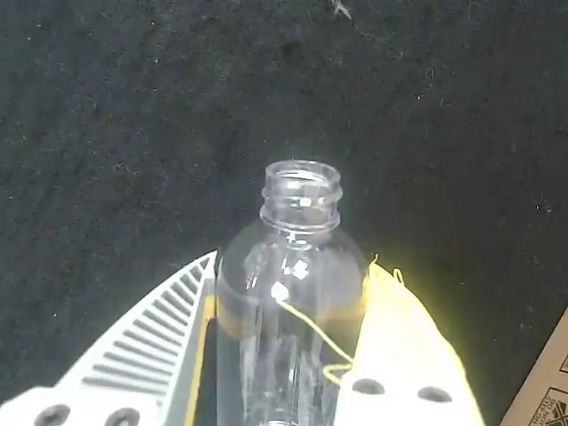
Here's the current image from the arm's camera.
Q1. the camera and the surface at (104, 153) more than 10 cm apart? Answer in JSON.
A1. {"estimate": true}

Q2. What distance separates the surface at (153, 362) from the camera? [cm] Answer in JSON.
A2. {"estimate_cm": 8.8}

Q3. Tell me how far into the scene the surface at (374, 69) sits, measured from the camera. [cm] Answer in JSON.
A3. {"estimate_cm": 21.1}

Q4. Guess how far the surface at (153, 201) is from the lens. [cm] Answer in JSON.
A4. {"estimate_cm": 18.6}

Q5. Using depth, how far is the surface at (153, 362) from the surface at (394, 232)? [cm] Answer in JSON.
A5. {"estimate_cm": 14.0}

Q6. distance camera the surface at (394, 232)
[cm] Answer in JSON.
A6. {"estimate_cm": 19.7}

